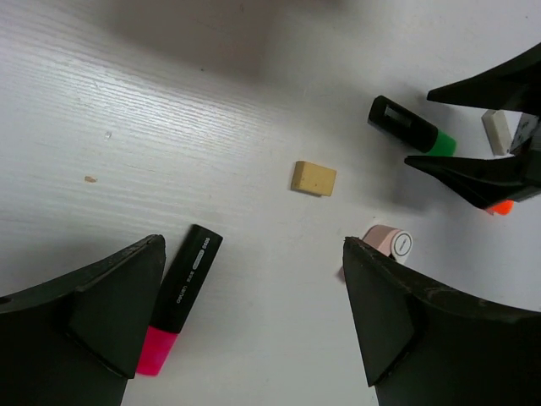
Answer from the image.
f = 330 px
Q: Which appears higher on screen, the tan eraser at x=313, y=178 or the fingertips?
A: The tan eraser at x=313, y=178
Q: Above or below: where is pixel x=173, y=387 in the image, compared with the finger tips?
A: Below
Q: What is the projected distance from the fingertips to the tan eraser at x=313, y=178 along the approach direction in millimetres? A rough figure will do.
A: Approximately 101 millimetres
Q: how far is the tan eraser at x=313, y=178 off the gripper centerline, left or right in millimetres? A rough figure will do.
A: 43 millimetres right
